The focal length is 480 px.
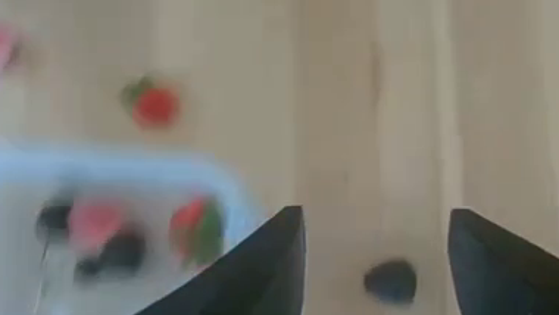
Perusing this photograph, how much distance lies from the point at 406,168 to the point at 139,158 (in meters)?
0.167

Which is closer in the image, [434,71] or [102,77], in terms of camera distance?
[434,71]

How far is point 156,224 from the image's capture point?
29.7 cm

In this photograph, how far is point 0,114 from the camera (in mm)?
353

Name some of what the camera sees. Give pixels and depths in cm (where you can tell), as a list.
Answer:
- dark berry (390, 281): 24.4 cm
- clear tupperware (9, 246)

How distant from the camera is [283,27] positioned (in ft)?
0.987

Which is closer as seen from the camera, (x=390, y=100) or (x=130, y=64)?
(x=390, y=100)

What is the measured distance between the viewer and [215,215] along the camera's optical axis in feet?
0.938

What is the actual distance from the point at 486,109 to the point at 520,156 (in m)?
0.031

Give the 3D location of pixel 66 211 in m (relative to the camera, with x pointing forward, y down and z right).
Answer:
(0.318, 0.034, -0.134)

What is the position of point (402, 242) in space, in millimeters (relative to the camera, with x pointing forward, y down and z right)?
(250, 46, 66)

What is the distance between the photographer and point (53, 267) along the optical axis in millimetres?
313

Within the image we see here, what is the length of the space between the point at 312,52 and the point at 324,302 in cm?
14.7

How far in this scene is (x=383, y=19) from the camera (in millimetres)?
281

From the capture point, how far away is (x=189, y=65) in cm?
31.5

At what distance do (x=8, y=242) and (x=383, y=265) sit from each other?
0.799 ft

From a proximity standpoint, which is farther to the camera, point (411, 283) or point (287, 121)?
point (287, 121)

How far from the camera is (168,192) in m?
0.300
